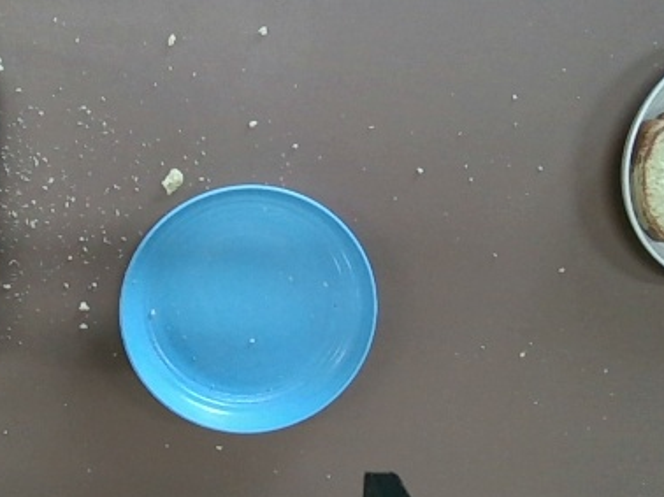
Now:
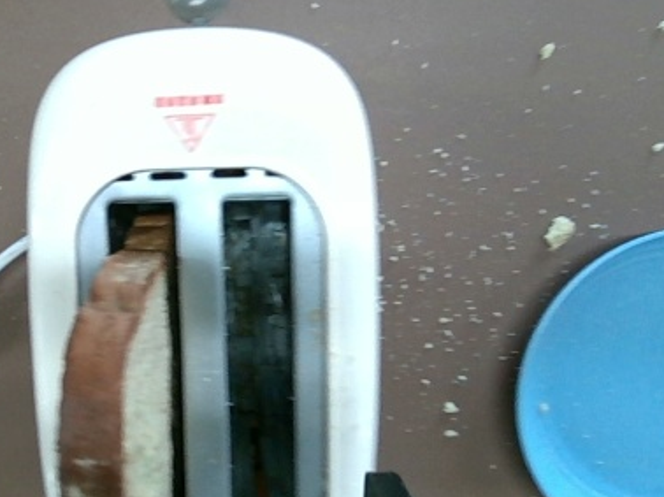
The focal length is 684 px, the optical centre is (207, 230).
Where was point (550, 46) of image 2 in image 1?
[174, 37]
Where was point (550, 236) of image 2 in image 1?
[165, 182]
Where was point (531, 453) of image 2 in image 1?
[130, 345]
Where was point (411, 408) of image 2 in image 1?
[55, 304]
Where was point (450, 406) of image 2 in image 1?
[83, 305]
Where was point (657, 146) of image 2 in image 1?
[252, 123]
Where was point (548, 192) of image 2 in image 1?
[168, 149]
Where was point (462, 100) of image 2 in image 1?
[105, 71]
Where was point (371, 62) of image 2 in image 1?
[36, 32]
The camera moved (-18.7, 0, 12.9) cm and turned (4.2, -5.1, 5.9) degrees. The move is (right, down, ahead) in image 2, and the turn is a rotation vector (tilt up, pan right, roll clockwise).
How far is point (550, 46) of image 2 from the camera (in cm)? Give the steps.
Same point in image 1: (174, 37)
Lens distortion: small
Without the rotation = (174, 37) rotated by (-4.2, 5.1, -5.9) degrees = (218, 92)
Shift in x = 218 - 550 = -332 px
Pixels from centre = 218 - 207 = 11 px
Depth = (focal length · move right - pixels from centre · move ahead) / shift = (684 · (-18.7) - 11 · 12.9) / (-332) = (-12790.8 - 141.9) / (-332) = -12932.7 / (-332) = 39.0 cm
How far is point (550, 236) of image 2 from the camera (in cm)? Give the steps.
Same point in image 1: (165, 182)
Lens distortion: small
Without the rotation = (165, 182) rotated by (-4.2, 5.1, -5.9) degrees = (224, 234)
Shift in x = 224 - 550 = -326 px
Pixels from centre = 224 - 207 = 17 px
Depth = (focal length · move right - pixels from centre · move ahead) / shift = (684 · (-18.7) - 17 · 12.9) / (-326) = (-12790.8 - 219.3) / (-326) = -13010.1 / (-326) = 39.9 cm
